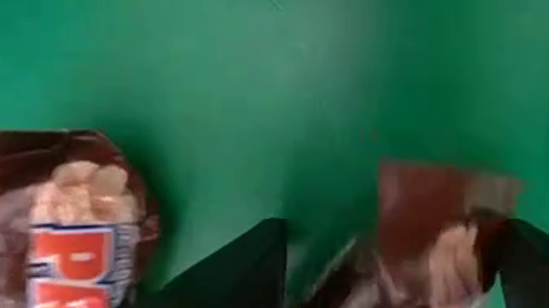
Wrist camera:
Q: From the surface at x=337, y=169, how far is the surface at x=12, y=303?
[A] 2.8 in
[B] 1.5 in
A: [A]
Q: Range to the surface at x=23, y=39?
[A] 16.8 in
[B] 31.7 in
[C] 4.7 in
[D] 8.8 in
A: [C]
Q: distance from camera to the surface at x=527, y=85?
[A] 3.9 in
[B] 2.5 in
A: [A]
